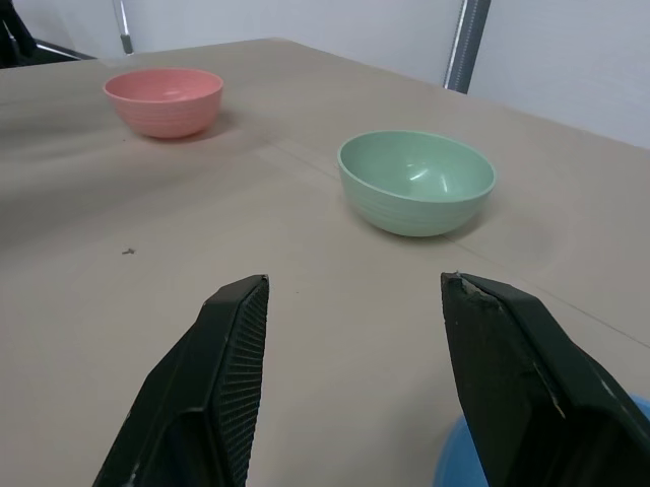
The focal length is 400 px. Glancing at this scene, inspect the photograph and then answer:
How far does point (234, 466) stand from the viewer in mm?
66

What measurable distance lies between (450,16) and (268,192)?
693mm

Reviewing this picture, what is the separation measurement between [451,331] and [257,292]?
0.156 feet

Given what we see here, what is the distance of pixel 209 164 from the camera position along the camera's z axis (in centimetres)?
41.5

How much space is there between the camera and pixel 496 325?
0.234 feet

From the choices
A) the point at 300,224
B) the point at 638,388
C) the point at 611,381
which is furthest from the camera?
the point at 300,224

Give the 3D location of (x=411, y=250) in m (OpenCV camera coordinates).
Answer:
(0.073, 0.005, 0.317)

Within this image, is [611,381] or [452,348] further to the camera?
[452,348]

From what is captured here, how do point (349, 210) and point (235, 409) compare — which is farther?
point (349, 210)

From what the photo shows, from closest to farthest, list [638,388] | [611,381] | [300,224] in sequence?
1. [611,381]
2. [638,388]
3. [300,224]

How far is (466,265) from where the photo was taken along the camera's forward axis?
306mm

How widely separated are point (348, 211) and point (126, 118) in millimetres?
265

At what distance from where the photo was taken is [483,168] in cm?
33.7

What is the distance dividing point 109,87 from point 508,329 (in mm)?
487

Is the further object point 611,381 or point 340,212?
point 340,212

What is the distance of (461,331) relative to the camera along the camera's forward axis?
0.088 metres

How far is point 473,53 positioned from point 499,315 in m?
0.899

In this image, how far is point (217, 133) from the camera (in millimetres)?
479

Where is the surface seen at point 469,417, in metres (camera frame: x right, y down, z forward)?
(0.031, 0.036, 0.083)

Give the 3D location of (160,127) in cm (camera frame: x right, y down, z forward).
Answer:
(-17.1, -12.6, 42.8)

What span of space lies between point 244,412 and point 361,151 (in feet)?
1.009

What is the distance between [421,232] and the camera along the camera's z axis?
1.012 ft

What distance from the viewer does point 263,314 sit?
94 millimetres
